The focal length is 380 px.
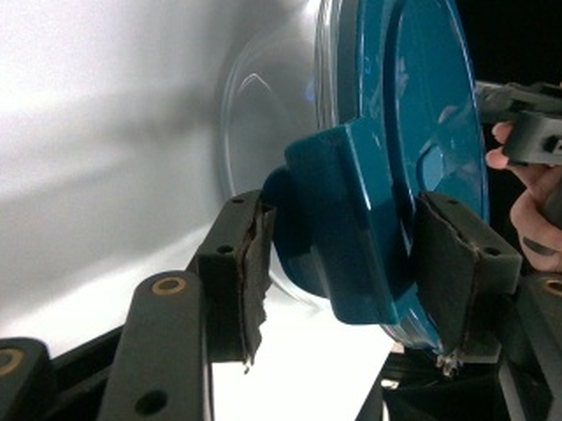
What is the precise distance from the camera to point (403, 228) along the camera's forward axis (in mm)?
87

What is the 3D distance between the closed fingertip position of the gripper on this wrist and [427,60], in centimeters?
6.1

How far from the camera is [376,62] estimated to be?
82 mm

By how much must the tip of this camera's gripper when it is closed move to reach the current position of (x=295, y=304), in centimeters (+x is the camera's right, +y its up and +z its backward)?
(-1.0, -3.4, -5.7)

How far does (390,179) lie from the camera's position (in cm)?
8.2

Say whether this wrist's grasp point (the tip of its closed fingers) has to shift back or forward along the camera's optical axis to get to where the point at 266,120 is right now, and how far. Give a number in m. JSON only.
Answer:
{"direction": "forward", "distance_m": 0.050}

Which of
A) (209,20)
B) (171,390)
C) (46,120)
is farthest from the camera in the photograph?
(209,20)

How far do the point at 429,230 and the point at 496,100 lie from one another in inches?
7.48

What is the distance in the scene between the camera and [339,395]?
191 millimetres

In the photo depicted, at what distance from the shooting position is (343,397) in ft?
0.636

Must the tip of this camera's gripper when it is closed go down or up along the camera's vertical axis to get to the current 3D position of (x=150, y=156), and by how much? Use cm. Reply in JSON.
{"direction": "up", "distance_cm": 2.4}

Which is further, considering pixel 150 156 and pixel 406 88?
pixel 150 156

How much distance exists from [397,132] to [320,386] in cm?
13.7

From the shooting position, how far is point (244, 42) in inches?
6.11

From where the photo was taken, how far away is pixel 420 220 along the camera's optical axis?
8.5 centimetres

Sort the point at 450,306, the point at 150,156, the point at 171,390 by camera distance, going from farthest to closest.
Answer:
the point at 150,156
the point at 450,306
the point at 171,390

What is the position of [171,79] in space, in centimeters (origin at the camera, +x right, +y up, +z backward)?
(-3.5, 4.3, -12.7)

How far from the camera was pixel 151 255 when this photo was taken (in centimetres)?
11.7

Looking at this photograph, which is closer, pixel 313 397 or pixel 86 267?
pixel 86 267

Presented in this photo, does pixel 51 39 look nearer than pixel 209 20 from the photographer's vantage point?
Yes

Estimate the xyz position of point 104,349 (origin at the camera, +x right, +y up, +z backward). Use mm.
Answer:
(-29, -23, -66)

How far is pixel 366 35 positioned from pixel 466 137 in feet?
0.326

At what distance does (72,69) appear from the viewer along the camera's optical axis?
0.338 feet

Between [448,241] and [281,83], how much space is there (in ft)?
0.401

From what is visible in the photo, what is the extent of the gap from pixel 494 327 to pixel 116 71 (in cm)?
11.5

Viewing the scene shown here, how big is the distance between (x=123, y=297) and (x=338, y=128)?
7.8 centimetres

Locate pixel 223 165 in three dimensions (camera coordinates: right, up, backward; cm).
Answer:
(-2.0, 1.6, -13.9)
